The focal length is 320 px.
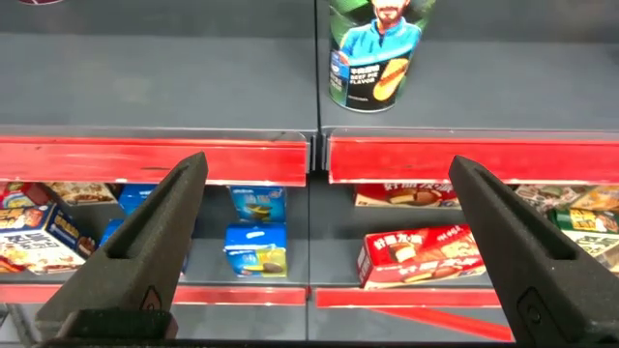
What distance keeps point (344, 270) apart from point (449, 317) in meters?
0.424

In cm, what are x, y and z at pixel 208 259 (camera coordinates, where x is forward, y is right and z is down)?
(54.7, -17.1, 14.4)

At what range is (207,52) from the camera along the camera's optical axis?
1.015 feet

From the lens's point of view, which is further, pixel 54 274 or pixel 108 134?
pixel 54 274

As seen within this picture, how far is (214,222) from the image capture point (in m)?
0.591

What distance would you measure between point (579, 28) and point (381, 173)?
0.285 meters

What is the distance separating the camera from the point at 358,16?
204 millimetres

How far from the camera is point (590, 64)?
0.989 ft

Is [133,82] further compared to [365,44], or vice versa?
[133,82]

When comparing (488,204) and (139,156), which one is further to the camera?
(139,156)

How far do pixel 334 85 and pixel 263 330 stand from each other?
2.242 ft

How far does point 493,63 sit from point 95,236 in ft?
2.129

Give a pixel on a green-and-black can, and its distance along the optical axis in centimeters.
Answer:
(376,53), 22.1 centimeters

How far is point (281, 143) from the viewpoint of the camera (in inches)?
9.74

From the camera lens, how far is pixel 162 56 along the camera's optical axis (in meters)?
0.306

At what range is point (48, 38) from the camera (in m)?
0.325

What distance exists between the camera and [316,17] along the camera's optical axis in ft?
1.144

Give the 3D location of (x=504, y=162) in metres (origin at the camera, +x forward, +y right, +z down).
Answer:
(0.255, 0.156, -0.010)
